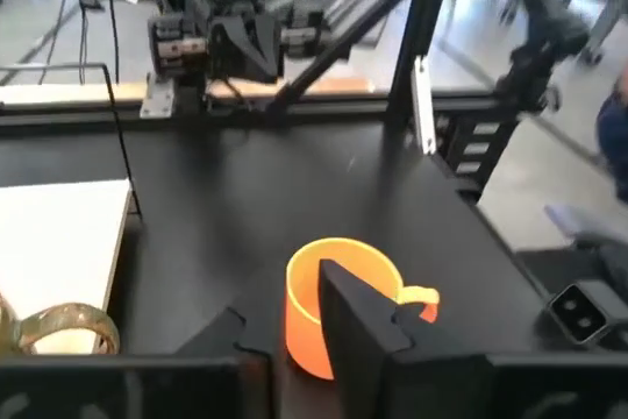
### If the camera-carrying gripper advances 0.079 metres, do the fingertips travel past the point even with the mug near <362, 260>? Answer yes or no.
No.

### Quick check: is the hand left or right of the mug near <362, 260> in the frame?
Left.

